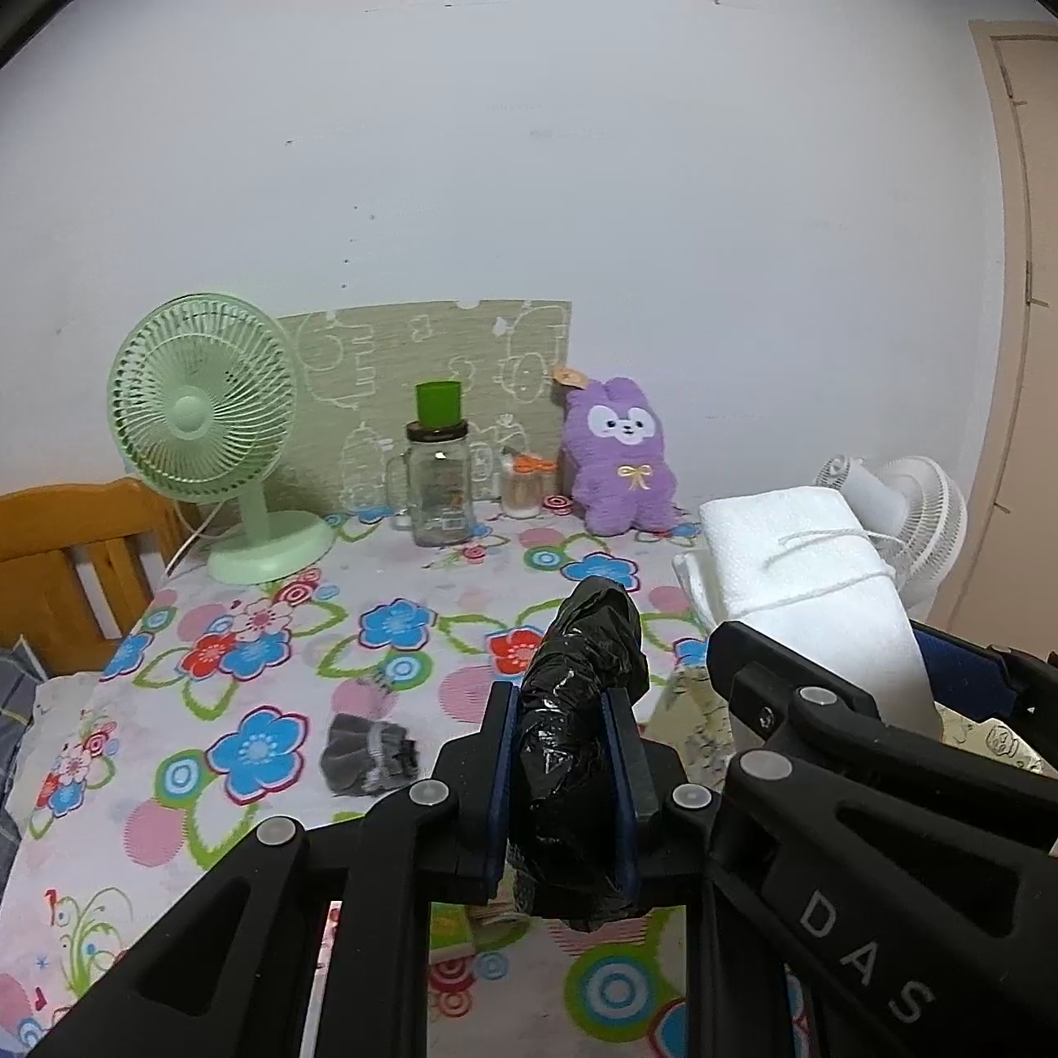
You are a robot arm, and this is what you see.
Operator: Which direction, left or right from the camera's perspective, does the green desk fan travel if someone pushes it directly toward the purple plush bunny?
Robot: Right
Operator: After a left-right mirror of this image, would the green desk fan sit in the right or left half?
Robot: Right
